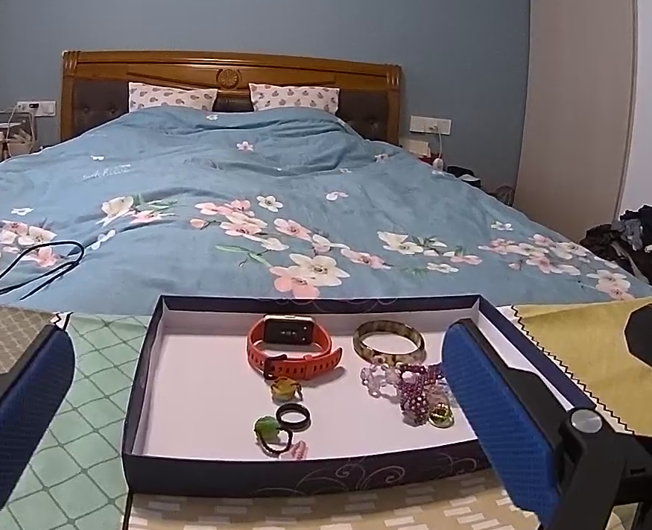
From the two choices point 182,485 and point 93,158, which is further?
point 93,158

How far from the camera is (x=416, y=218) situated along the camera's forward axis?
3.776 ft

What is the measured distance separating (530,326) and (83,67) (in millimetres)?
2376

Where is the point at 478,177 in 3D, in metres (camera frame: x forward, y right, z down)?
(2.662, 0.937, -0.500)

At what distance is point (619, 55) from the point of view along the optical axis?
169.1 cm

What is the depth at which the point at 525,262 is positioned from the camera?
2.907 ft

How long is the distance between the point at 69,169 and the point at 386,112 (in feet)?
5.50

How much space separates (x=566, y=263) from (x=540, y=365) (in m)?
0.66

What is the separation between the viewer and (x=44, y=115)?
2.08 m

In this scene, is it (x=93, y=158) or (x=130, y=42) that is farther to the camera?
(x=130, y=42)

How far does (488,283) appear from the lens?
0.77 meters

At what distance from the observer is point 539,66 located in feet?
7.65

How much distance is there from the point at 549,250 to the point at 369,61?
1.72 meters

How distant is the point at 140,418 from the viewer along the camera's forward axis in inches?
9.74

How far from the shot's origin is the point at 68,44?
197.2cm

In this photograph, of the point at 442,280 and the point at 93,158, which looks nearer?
the point at 442,280

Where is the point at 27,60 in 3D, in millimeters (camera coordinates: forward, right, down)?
(1950, -1634, -1098)
